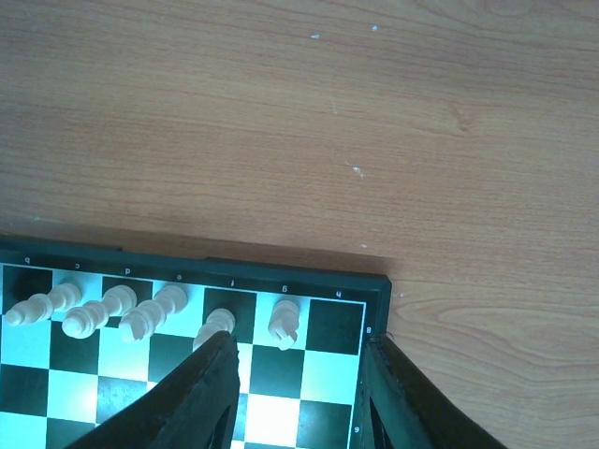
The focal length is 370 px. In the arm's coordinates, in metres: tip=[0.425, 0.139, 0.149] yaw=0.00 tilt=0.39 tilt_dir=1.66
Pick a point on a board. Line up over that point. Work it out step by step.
Board: pixel (63, 383)
Going straight down, the gripper lands at: (312, 268)
Error right in the picture ≈ -0.155 m
Error up in the picture ≈ -0.075 m
Picture right, in the arm's axes = (cos(yaw), sin(yaw)) = (cos(0.00), sin(0.00)) = (1.000, 0.000)
Picture up, in the arm's axes = (-sin(yaw), cos(yaw)) = (0.000, 1.000)
Move = error right · picture right + error up · picture up = -0.155 · (1.000, 0.000) + (-0.075) · (0.000, 1.000) = (-0.155, -0.075) m
Goal = tip + move = (0.425, 0.139) + (-0.155, -0.075) = (0.270, 0.064) m
Length of the move = √((-0.155)² + (-0.075)²) = 0.172 m
Lined up to begin with (within 0.02 m)? 0.172 ≥ 0.02, so no
